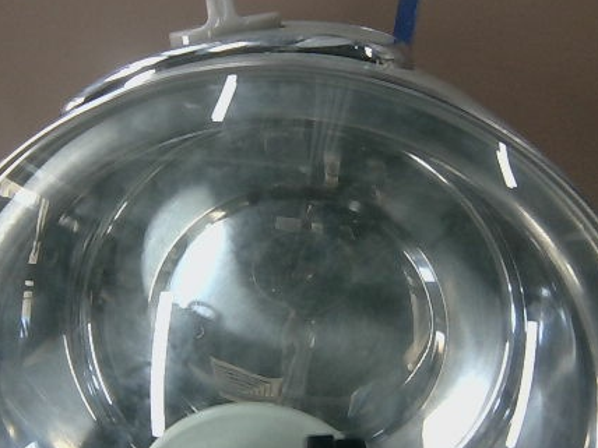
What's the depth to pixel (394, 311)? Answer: ~11.1 inches
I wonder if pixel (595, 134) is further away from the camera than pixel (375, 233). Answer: yes
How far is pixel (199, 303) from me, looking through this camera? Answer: ~10.8 inches
